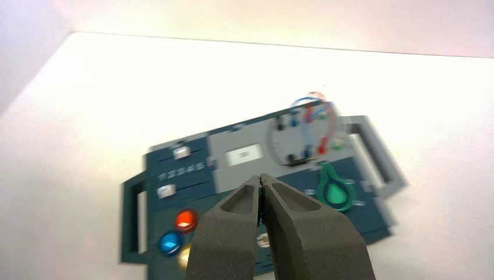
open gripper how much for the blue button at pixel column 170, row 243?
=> 2.9 cm
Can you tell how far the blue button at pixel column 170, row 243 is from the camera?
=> 32.1 cm
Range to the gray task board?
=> 36.2 cm
